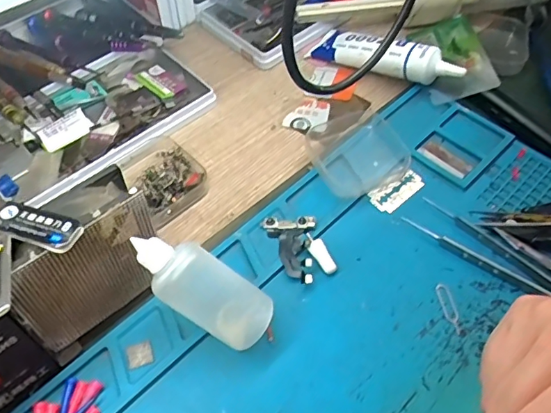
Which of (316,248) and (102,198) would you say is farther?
(316,248)

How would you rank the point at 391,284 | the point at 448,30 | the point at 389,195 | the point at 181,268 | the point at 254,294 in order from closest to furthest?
the point at 181,268 → the point at 254,294 → the point at 391,284 → the point at 389,195 → the point at 448,30

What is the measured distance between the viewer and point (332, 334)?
0.997 ft

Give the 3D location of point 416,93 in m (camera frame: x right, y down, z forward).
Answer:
(0.113, -0.091, 0.414)

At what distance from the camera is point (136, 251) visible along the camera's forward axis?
0.266 m

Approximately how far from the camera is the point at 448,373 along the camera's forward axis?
0.949ft

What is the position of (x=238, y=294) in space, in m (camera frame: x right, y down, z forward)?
(-0.020, 0.048, 0.282)

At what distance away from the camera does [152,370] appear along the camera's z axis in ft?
0.955

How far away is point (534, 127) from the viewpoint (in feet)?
1.230

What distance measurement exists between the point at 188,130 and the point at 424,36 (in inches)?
8.81

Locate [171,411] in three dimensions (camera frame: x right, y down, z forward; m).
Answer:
(-0.057, 0.112, 0.280)

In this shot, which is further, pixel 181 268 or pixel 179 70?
pixel 179 70

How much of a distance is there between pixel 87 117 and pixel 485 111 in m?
0.311

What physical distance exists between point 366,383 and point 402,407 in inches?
0.87

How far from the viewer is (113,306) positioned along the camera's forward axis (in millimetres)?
304

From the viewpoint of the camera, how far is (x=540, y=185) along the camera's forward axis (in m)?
0.358

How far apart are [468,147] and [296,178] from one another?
130 millimetres

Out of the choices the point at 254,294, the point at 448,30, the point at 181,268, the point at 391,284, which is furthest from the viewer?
the point at 448,30

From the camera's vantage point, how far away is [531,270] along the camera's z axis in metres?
0.318

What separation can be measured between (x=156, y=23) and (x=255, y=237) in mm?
239

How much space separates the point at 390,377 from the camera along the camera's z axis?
0.945 ft

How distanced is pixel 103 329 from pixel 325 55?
0.946ft

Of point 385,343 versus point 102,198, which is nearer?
point 102,198
